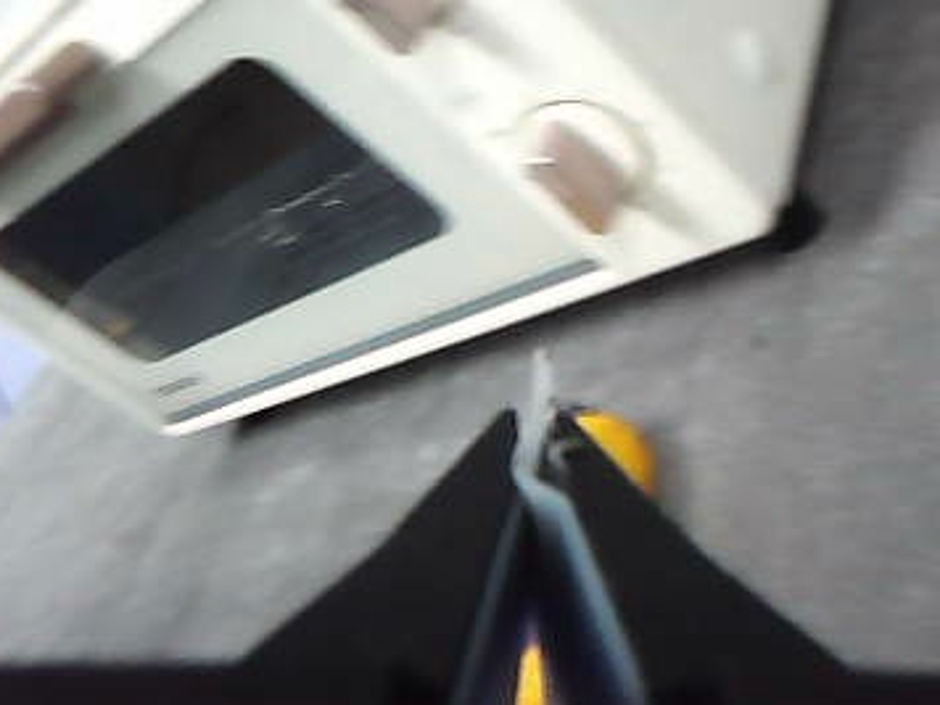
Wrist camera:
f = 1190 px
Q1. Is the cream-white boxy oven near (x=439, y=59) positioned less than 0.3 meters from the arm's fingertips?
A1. yep

